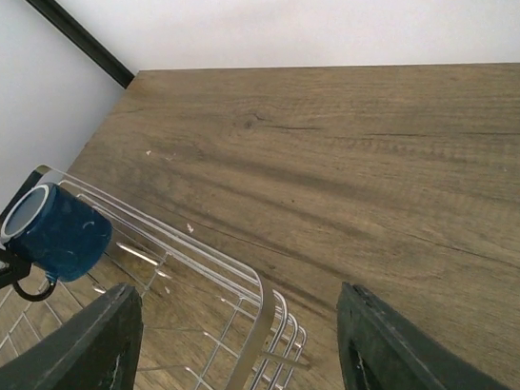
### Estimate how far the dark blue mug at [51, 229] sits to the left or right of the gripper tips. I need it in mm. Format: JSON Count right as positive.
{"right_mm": -191}

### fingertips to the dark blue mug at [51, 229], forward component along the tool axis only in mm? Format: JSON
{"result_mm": 244}

